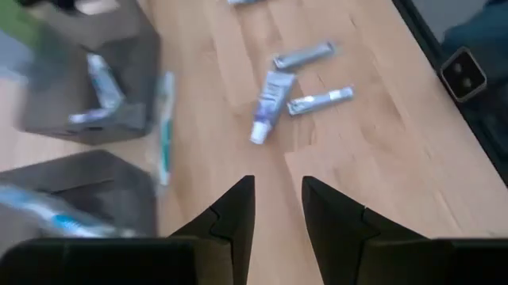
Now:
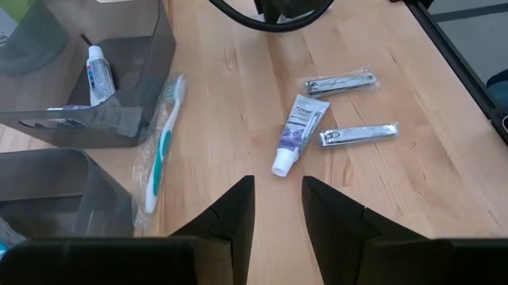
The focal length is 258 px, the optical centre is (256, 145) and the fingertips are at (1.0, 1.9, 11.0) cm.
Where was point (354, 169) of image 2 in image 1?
[318, 130]
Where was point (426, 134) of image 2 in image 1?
[378, 91]
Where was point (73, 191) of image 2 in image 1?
[107, 177]
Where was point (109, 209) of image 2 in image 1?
[135, 187]
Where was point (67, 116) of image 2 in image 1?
[89, 124]
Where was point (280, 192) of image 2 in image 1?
[258, 157]
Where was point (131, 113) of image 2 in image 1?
[136, 110]
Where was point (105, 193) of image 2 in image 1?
[130, 177]
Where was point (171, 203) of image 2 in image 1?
[181, 176]
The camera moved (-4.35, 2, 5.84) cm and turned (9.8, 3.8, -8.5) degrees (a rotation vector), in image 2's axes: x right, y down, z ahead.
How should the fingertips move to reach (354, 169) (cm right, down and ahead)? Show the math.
Match in image 1: (318, 130)
Lens distortion: small
Corrected for the turn = (318, 130) rotated by (-9.8, -3.8, 8.5) degrees = (299, 182)
Shift in x = 299 - 354 = -55 px
Pixels from centre = 299 - 256 = 43 px
Depth = (focal length * move right - pixels from centre * move ahead) / shift = (258 * (-4.35) - 43 * 5.84) / (-55) = (-1122.3 - 251.12) / (-55) = -1373.42 / (-55) = 25.0 cm
Right of the camera: about 9.6 cm
Down from the camera: about 2.4 cm
From the fingertips = (right, down, depth) - fingertips = (9.6, 2.4, 25.0) - (1.0, 1.9, 11.0) = (8.6, 0.5, 14.0) cm
Between the fingers? no
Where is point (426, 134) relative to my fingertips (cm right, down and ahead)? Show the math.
Match in image 1: (378, 91)
Lens distortion: small
Corrected for the turn = (378, 91) rotated by (-9.8, -3.8, 8.5) degrees = (359, 153)
Shift in x = 359 - 426 = -67 px
Pixels from centre = 359 - 256 = 103 px
Depth = (focal length * move right - pixels from centre * move ahead) / shift = (258 * (-4.35) - 103 * 5.84) / (-67) = (-1122.3 - 601.52) / (-67) = -1723.82 / (-67) = 25.7 cm
Right of the camera: about 17.2 cm
Down from the camera: about -1.1 cm
From the fingertips = (right, down, depth) - fingertips = (17.2, -1.1, 25.7) - (1.0, 1.9, 11.0) = (16.2, -3.0, 14.7) cm
Between the fingers? no
